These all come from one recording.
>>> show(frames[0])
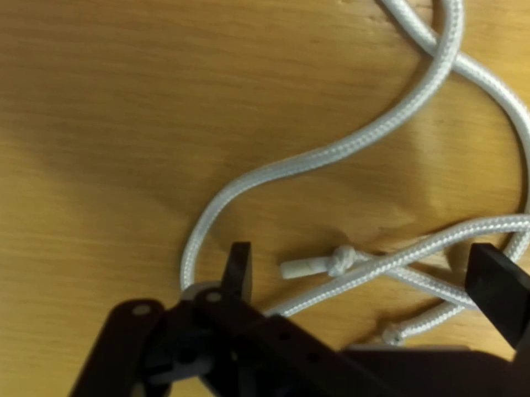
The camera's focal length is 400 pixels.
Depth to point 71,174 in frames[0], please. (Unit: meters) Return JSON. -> {"result_m": 0.168}
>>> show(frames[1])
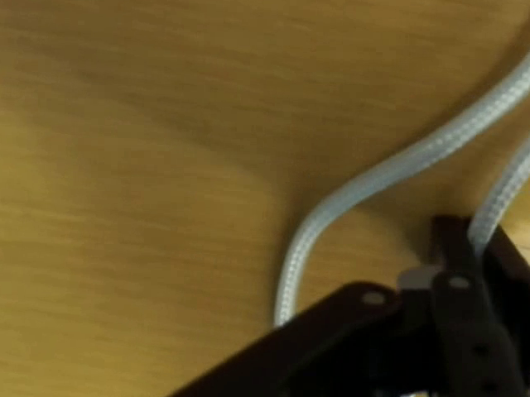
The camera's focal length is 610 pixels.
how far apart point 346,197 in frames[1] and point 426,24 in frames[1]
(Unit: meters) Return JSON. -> {"result_m": 0.051}
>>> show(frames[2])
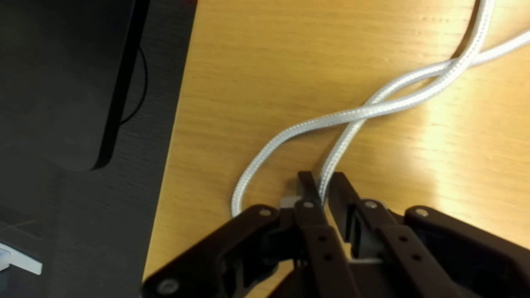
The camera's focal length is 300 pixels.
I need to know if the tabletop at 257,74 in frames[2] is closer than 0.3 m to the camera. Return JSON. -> {"result": true}
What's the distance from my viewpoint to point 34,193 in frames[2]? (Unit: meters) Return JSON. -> {"result_m": 1.213}
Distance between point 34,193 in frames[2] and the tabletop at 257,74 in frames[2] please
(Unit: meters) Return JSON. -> {"result_m": 1.397}
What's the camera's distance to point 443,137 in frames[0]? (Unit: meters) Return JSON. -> {"result_m": 0.148}
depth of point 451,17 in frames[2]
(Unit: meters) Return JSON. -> {"result_m": 0.155}
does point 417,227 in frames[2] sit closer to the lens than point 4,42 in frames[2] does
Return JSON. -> {"result": true}
